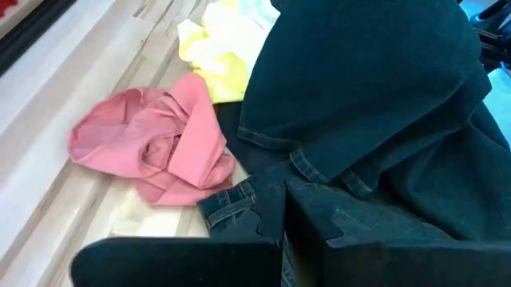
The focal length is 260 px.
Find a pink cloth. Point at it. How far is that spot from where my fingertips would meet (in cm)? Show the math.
Where the fingertips would meet: at (281, 191), depth ≈ 11.0 cm
Pink cloth: at (148, 139), depth ≈ 32.6 cm
Forward = object depth − fingertip depth = 32.6 − 11.0 = 21.6 cm
Right of the fingertips ≈ -14.9 cm
Down from the fingertips ≈ -2.8 cm
Straight-line distance = √(forward² + right² + down²) = √(21.6² + (-14.9)² + (-2.8)²) = 26.4 cm
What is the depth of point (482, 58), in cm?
64.6
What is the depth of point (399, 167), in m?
0.281
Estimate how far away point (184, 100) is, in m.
0.364
